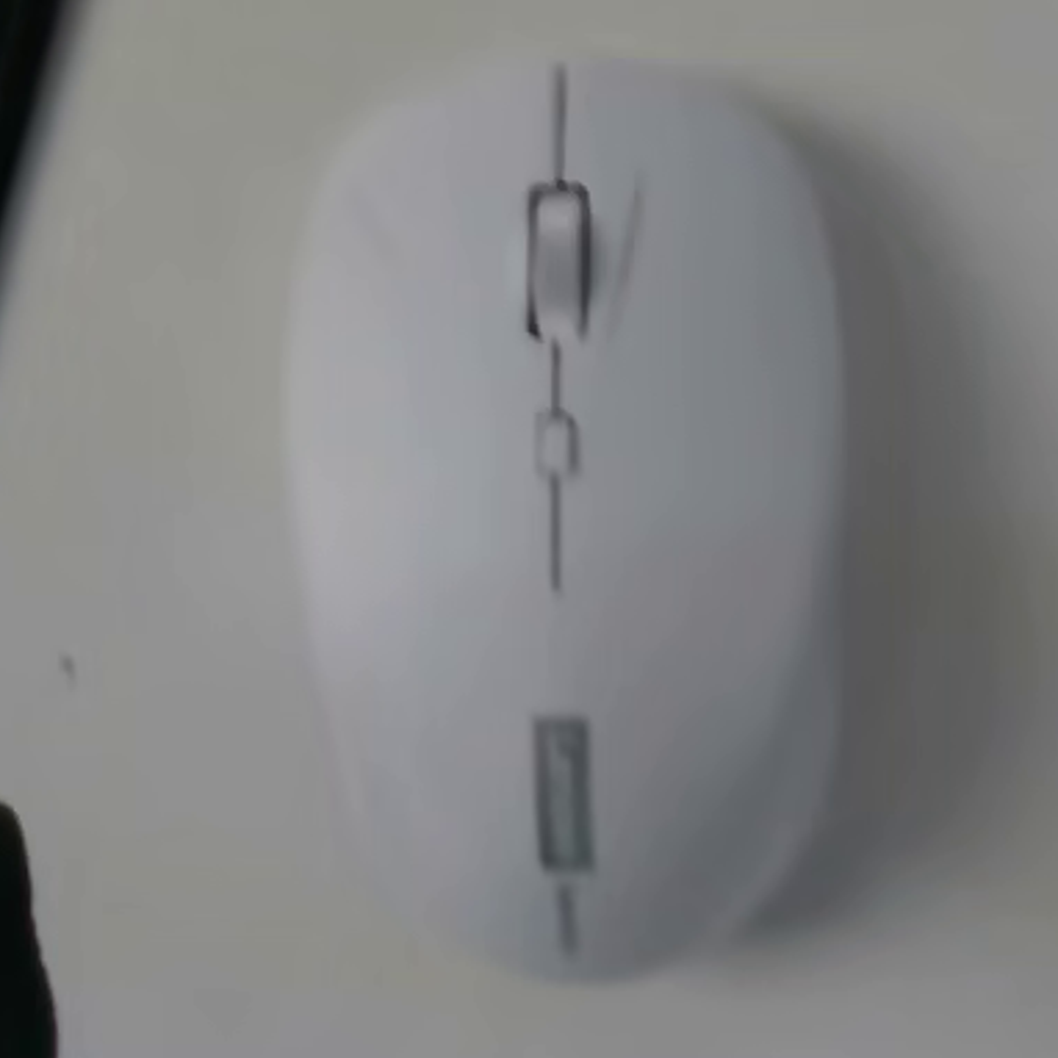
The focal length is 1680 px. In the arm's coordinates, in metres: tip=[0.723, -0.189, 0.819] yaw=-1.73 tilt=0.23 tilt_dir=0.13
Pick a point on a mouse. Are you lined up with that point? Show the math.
Mouse: pixel (613, 688)
Going straight down, the gripper lands at: (684, 573)
Offset right in the picture ≈ -0.007 m
Offset up in the picture ≈ -0.012 m
Picture right, in the arm's axes = (cos(yaw), sin(yaw)) = (cos(-1.73), sin(-1.73)) = (-0.159, -0.987)
Picture up, in the arm's axes = (-sin(yaw), cos(yaw)) = (0.987, -0.159)
Move = offset right × picture right + offset up × picture up = -0.007 × (-0.159, -0.987) + (-0.012) × (0.987, -0.159) = (-0.011, 0.009) m
New position = tip + move = (0.723, -0.189) + (-0.011, 0.009) = (0.712, -0.180) m
Distance to move = √((-0.011)² + 0.009²) = 0.014 m
Lined up (within 0.02 m)? 0.014 < 0.02, so yes
